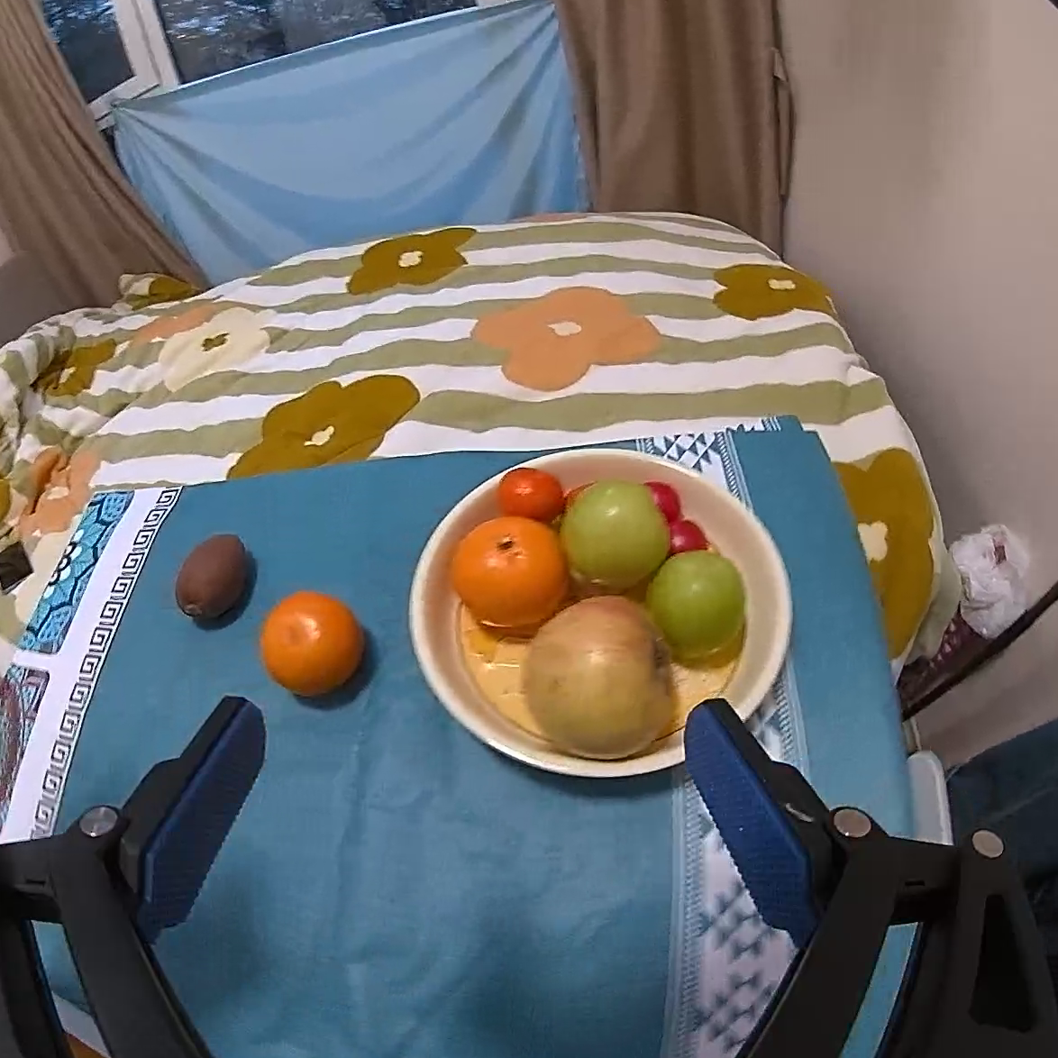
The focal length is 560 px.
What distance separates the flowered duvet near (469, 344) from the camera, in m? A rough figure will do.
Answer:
Approximately 0.82 m.
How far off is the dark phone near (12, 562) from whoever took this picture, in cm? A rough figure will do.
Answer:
Approximately 75 cm.
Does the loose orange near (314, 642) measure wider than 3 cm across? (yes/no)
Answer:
Yes.
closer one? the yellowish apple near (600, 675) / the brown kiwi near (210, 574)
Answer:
The yellowish apple.
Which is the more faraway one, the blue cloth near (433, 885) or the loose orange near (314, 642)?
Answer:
The loose orange.
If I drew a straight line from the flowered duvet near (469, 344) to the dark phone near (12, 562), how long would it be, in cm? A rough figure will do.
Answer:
Approximately 90 cm.
